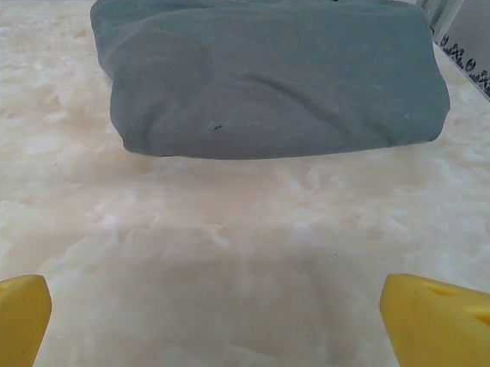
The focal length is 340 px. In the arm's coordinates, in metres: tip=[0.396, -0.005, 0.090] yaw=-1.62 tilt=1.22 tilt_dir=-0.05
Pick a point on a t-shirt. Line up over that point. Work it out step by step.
T-shirt: at (271, 70)
Where the gripper would land: (215, 365)
Error right in the picture ≈ 0.037 m
Error up in the picture ≈ 0.163 m
Picture right, in the arm's axes = (cos(yaw), sin(yaw)) = (cos(-1.62), sin(-1.62)) = (-0.049, -0.999)
Picture up, in the arm's axes = (-sin(yaw), cos(yaw)) = (0.999, -0.049)
Move = error right × picture right + error up × picture up = 0.037 × (-0.049, -0.999) + 0.163 × (0.999, -0.049) = (0.161, -0.045) m
New position = tip + move = (0.396, -0.005) + (0.161, -0.045) = (0.557, -0.050) m
Length of the move = √(0.161² + (-0.045)²) = 0.167 m
Already lined up (within 0.02 m)? 0.167 ≥ 0.02, so no
